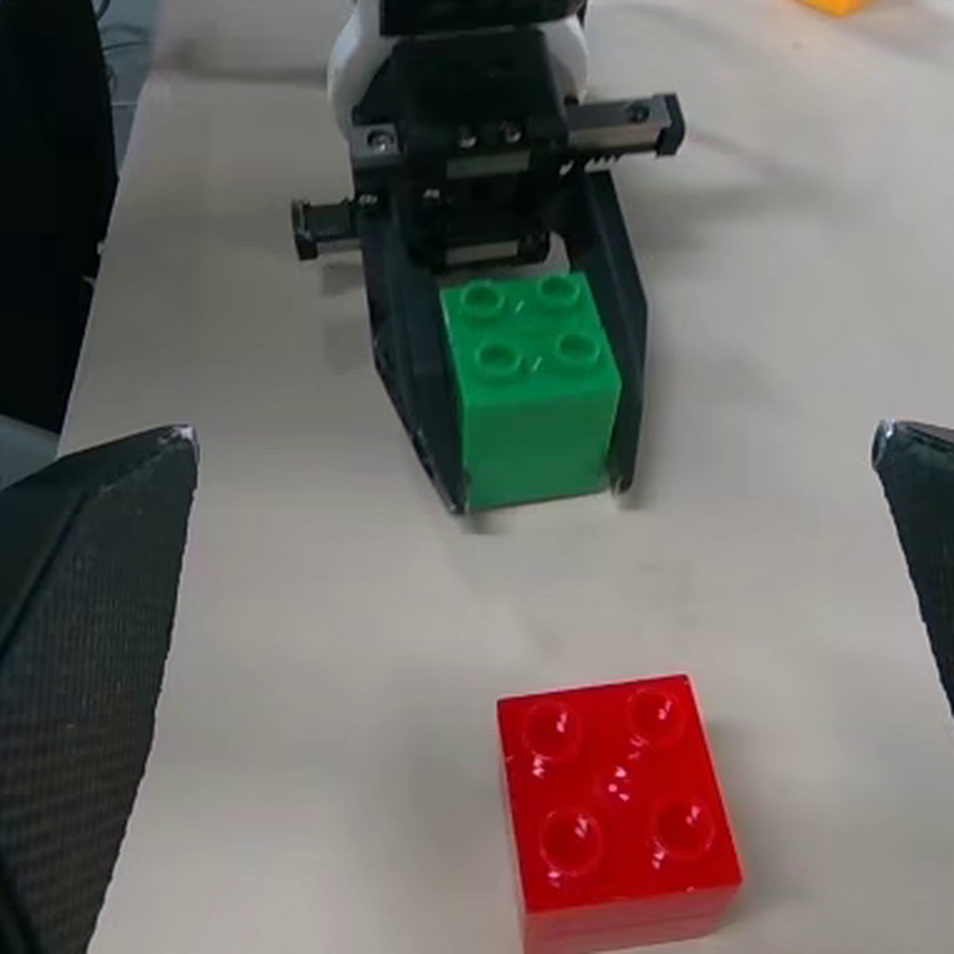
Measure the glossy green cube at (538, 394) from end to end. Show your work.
Physical size ≈ 4.6 cm
Endpoints: (523, 279), (552, 494)
Size in pixels = √((552 − 523)² + (494 − 279)²) = 217 px
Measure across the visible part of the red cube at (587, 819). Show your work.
Physical size ≈ 3.0 cm
Endpoints: (514, 830), (721, 801)
Size in pixels = √((721 − 514)² + (830 − 801)²) = 209 px
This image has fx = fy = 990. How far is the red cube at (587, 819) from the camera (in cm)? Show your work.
Distance = focal length × physical size ÷ size in pixels = 990 × 3.0 ÷ 209 = 14.2 cm
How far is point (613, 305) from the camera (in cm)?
21.9
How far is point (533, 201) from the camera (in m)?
0.232
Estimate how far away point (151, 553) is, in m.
0.086
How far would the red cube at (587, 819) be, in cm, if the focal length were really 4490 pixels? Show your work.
Distance = focal length × physical size ÷ size in pixels = 4490 × 3.0 ÷ 209 = 64.4 cm
